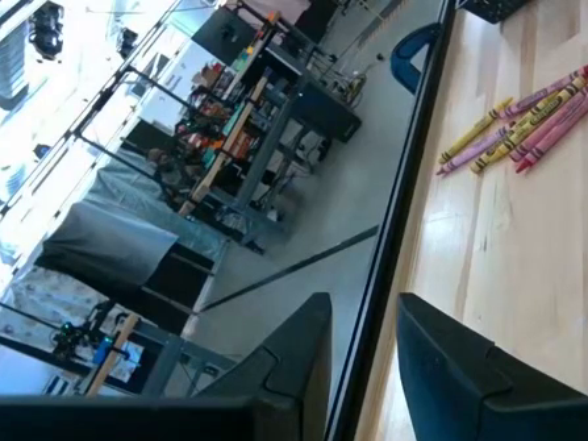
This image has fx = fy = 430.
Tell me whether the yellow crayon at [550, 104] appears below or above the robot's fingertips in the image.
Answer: Above.
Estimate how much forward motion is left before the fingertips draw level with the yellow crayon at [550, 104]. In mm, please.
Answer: Approximately 268 mm.
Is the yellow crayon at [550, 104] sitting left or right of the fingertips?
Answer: Right.
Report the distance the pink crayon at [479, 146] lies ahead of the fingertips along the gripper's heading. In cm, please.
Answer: Approximately 31.8 cm.
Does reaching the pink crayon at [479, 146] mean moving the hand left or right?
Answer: Right.
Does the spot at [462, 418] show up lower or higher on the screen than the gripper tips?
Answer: Lower.
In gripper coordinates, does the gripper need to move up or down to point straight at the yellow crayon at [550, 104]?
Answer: Up.
